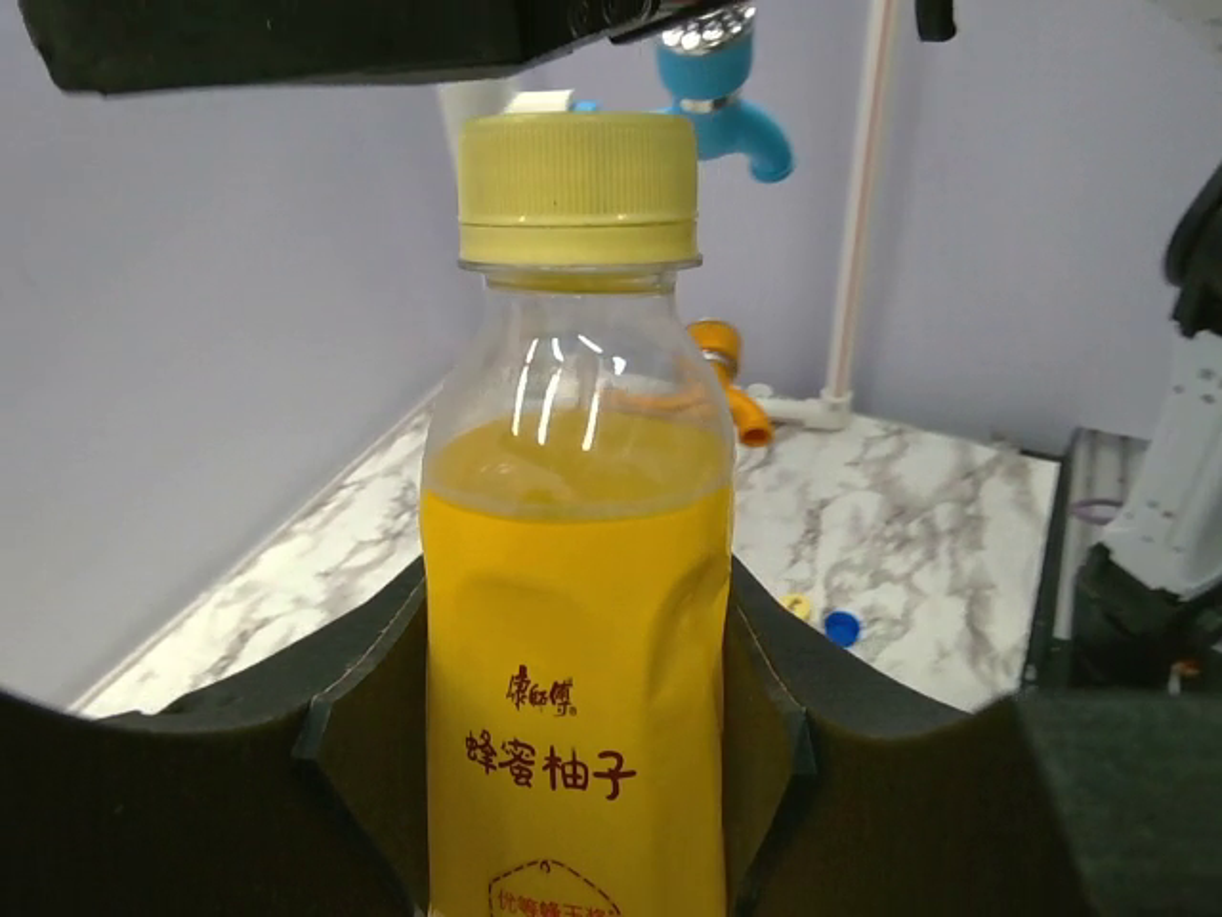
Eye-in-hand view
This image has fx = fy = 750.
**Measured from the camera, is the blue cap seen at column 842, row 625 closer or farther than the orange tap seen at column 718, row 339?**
farther

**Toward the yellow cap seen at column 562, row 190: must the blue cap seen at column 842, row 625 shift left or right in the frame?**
left

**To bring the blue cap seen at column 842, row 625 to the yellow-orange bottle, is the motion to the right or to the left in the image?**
left

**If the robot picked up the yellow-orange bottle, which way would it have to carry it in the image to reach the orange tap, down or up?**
up

